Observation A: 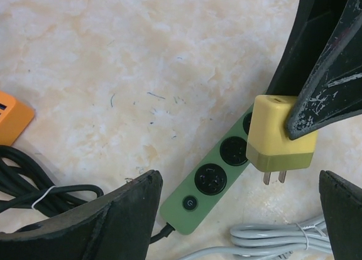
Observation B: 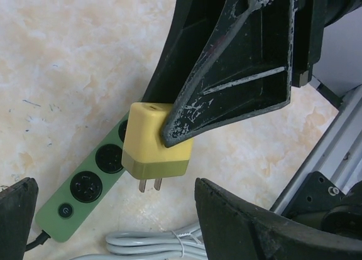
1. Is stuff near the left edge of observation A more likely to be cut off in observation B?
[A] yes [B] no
[A] yes
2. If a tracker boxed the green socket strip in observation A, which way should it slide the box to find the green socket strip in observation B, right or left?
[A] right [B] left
[B] left
